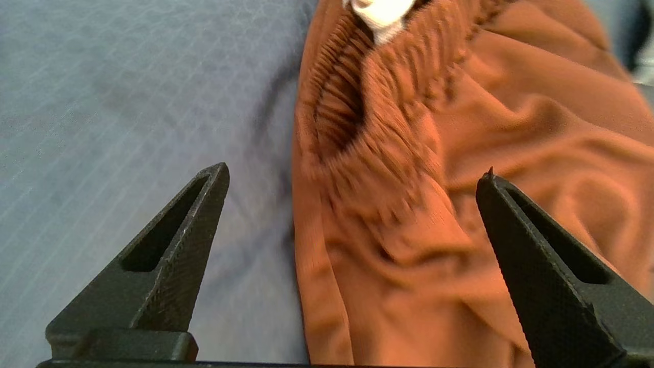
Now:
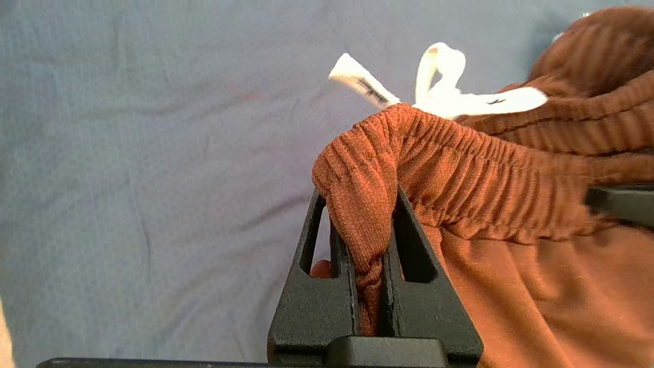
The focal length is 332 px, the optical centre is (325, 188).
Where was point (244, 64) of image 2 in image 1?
out of view
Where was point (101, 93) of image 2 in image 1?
out of view
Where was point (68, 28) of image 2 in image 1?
out of view
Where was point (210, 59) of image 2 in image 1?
out of view
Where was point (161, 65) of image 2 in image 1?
out of view
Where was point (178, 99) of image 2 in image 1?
out of view
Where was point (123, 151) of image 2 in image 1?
out of view
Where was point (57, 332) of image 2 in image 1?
out of view
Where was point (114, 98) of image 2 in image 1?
out of view
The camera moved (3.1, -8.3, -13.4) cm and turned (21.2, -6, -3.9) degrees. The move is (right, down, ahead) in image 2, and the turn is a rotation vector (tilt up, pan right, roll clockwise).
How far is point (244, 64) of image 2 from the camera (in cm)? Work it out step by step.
Same point in image 1: out of view, so can't triangulate
Estimated depth ~ 34.4 cm
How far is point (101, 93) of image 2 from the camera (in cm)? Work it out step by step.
Same point in image 1: out of view, so can't triangulate
Estimated depth ~ 28.6 cm
